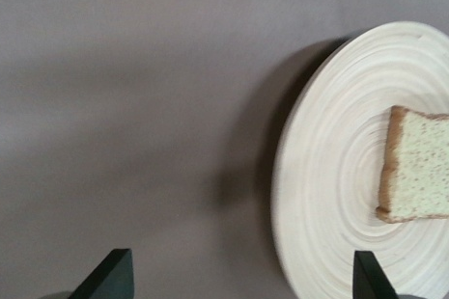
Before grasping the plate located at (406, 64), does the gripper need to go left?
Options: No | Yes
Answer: No
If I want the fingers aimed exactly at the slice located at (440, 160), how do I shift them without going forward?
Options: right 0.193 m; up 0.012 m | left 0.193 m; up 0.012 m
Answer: right 0.193 m; up 0.012 m
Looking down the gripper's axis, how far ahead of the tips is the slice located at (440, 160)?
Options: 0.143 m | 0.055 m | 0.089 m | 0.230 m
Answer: 0.230 m
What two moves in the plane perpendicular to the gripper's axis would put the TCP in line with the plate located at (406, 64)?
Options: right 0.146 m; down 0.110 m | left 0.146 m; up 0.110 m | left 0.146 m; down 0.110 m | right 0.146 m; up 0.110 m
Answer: right 0.146 m; up 0.110 m
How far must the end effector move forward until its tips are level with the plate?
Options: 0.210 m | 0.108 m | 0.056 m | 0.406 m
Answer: 0.210 m
